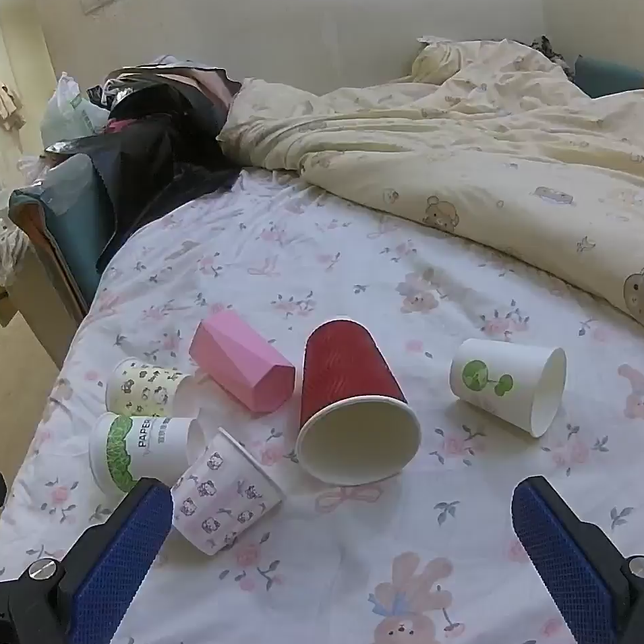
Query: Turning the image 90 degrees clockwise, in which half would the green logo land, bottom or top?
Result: Bottom.
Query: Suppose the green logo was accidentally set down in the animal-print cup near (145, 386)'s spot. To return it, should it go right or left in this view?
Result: Right.
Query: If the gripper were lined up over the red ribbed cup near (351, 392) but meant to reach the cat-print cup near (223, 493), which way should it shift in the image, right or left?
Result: Left.
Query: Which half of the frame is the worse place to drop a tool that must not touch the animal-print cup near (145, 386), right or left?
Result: Left.
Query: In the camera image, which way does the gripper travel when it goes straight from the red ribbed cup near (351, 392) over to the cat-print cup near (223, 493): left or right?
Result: Left.
